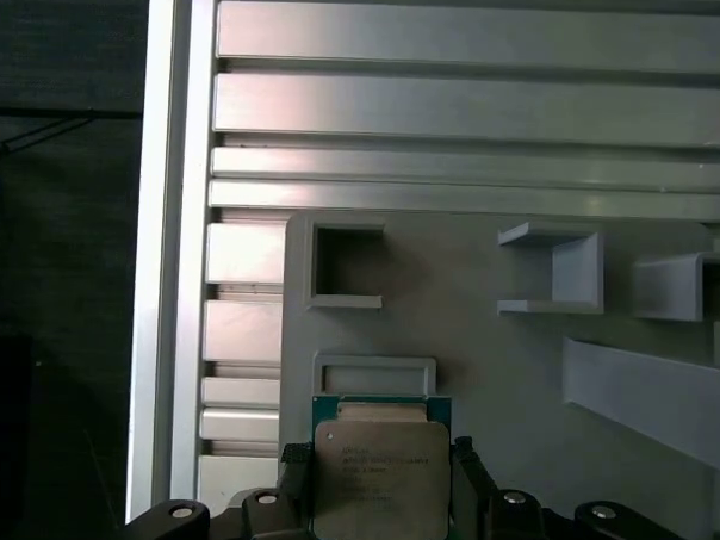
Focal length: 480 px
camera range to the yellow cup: No yellow cup visible
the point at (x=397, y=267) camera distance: 9.4 inches
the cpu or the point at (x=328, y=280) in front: The cpu
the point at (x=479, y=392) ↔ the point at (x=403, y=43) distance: 7.3 inches
